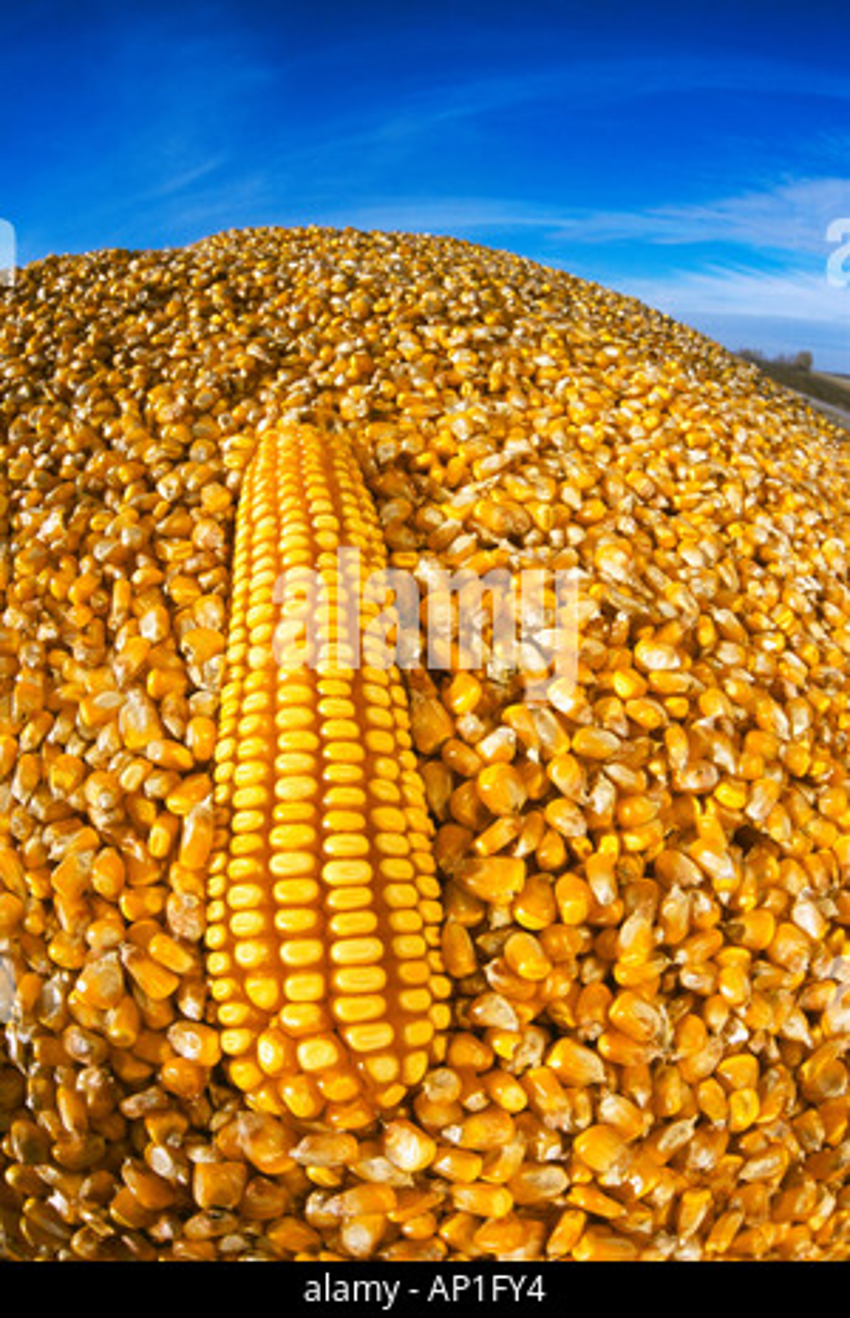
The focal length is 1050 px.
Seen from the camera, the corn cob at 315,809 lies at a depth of 24.2 centimeters.
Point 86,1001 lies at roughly 24.2 centimeters from the camera.
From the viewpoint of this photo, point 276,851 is 24.0 centimeters away.
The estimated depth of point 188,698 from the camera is 28.3 centimeters.
